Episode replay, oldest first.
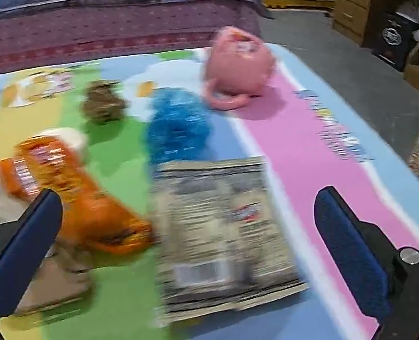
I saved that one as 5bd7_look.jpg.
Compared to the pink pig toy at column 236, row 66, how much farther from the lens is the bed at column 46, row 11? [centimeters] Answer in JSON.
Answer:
{"answer_cm": 52}
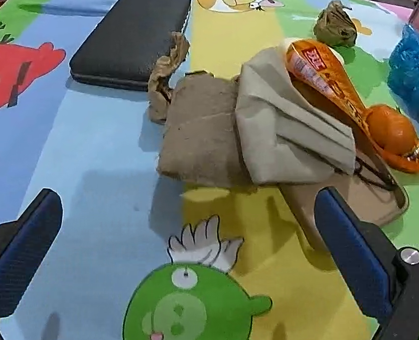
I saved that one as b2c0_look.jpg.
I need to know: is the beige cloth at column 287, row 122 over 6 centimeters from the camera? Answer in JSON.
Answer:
{"answer": true}
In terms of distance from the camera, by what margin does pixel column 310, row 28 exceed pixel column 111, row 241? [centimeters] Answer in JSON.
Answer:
{"answer_cm": 15}
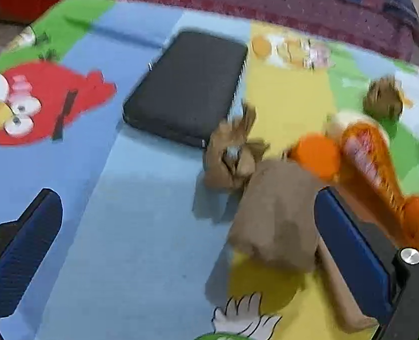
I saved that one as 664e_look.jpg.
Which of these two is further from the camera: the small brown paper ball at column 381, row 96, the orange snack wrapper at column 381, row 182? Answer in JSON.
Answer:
{"answer": "small brown paper ball"}
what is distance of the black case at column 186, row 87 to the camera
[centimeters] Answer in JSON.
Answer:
{"answer_cm": 26}
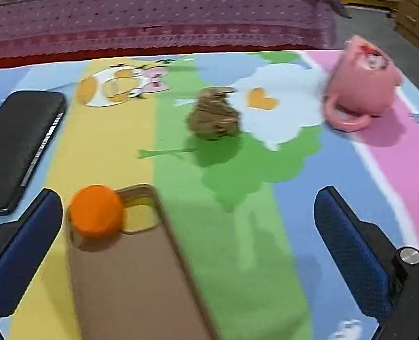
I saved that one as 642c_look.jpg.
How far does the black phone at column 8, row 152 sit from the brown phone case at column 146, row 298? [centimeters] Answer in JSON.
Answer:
{"answer_cm": 18}
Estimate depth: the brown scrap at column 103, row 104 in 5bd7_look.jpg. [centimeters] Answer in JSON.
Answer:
{"answer_cm": 31}
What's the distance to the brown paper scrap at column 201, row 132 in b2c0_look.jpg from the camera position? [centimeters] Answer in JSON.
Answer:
{"answer_cm": 15}
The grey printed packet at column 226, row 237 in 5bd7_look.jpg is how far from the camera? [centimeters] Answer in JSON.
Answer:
{"answer_cm": 22}
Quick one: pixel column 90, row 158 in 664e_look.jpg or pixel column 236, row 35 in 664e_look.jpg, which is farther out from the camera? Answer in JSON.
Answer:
{"answer": "pixel column 236, row 35 in 664e_look.jpg"}
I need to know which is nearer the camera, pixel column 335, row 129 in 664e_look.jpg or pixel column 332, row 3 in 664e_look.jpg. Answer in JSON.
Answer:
{"answer": "pixel column 335, row 129 in 664e_look.jpg"}
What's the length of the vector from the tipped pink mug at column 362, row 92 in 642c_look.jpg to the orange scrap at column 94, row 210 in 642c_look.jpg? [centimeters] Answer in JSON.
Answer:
{"answer_cm": 27}
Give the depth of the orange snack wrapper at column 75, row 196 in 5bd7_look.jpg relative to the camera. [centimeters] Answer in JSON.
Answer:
{"answer_cm": 23}
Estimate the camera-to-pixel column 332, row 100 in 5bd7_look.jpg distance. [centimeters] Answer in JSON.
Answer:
{"answer_cm": 38}
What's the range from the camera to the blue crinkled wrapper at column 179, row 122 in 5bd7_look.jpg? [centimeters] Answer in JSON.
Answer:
{"answer_cm": 27}
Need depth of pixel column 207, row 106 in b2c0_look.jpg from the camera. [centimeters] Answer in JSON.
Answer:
{"answer_cm": 16}
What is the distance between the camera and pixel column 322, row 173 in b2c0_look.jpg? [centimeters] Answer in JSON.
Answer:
{"answer_cm": 17}
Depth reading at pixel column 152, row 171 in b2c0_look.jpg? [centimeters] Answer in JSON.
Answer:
{"answer_cm": 18}
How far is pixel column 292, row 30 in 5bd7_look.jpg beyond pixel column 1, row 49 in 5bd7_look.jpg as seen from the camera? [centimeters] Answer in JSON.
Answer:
{"answer_cm": 106}
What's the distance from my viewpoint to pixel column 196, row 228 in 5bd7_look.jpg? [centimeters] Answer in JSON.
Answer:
{"answer_cm": 22}
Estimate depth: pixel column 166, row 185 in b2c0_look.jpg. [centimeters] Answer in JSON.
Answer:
{"answer_cm": 18}
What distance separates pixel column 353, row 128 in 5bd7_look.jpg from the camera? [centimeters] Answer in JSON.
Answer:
{"answer_cm": 34}
